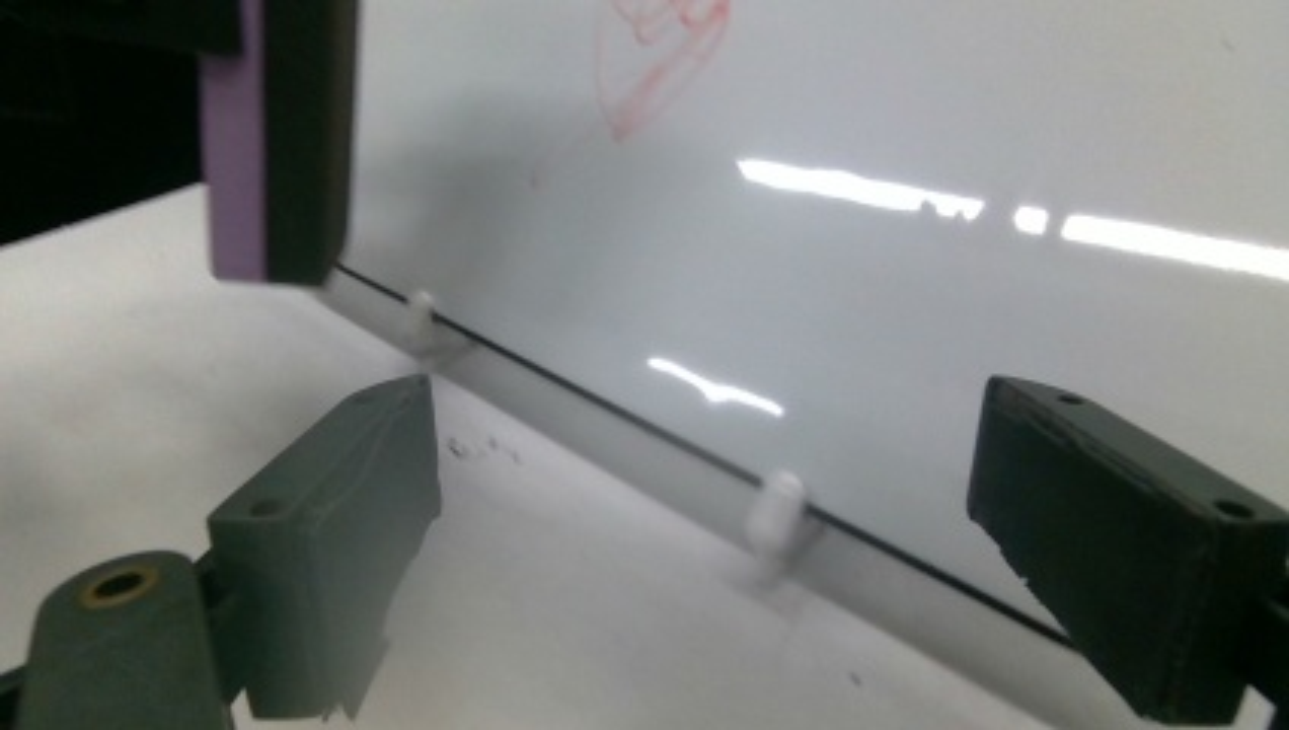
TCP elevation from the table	99 mm
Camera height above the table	176 mm
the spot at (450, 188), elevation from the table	65 mm
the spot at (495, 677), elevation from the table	0 mm
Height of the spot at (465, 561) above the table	0 mm
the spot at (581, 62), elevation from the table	110 mm
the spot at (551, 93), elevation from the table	100 mm
